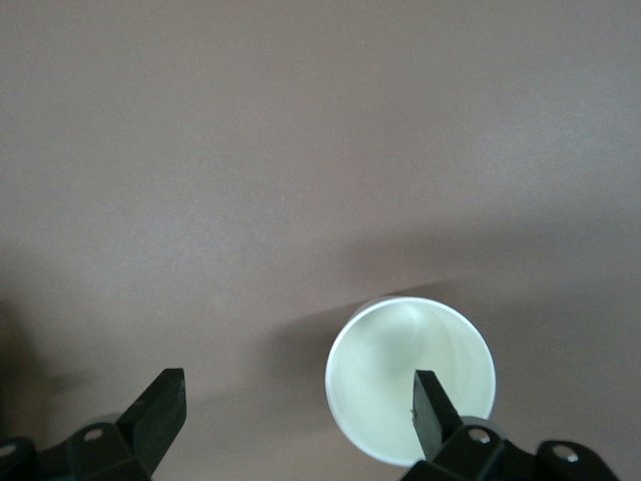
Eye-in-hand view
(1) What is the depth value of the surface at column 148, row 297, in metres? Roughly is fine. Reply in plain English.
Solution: Measured from the camera, the surface at column 148, row 297 is 0.26 m away.
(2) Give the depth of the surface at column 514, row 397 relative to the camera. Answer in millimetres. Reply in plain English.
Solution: The depth of the surface at column 514, row 397 is 252 mm.
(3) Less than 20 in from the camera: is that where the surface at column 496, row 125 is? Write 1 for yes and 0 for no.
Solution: 1
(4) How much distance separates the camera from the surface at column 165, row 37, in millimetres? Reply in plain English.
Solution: The surface at column 165, row 37 sits 264 mm from the camera.
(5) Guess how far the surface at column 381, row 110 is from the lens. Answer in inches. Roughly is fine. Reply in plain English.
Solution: The surface at column 381, row 110 has a depth from the camera of 10 in.
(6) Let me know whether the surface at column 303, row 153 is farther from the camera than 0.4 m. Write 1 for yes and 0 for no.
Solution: 0
